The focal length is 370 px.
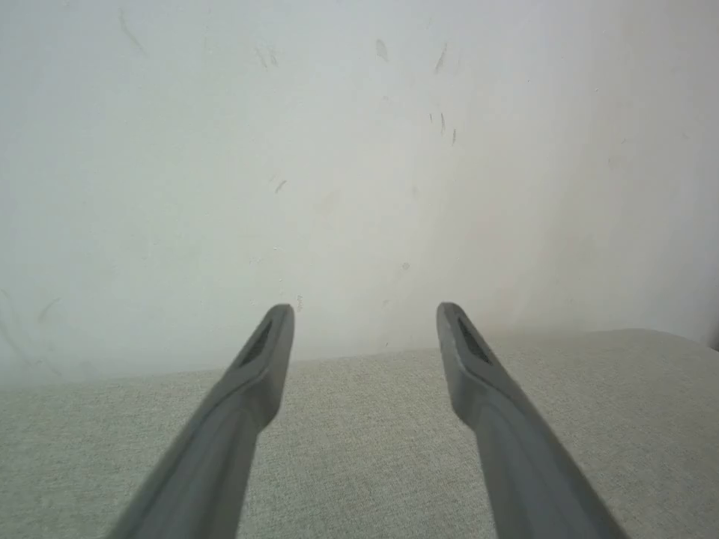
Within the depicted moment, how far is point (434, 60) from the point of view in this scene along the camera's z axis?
352 mm

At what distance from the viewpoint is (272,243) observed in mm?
375

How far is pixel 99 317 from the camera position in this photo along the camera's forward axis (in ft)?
1.153

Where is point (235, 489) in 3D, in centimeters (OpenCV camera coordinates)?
(-2.2, 3.9, 6.6)

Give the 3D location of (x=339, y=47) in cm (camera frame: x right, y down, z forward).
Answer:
(-1.8, -19.7, 32.2)

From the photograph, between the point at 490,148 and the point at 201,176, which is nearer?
the point at 201,176

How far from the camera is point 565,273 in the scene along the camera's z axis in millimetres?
539

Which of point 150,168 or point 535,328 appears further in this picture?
point 535,328

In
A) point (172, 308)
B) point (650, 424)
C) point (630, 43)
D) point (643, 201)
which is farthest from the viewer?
point (643, 201)

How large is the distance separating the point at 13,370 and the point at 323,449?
1.057ft

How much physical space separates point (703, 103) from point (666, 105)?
0.085 meters

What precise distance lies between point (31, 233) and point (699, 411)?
582 mm

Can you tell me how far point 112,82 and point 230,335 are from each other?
249 mm

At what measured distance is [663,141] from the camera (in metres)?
0.498

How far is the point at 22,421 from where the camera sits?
221mm

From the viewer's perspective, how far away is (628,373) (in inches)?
13.61

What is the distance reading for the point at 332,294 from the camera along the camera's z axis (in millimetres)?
421
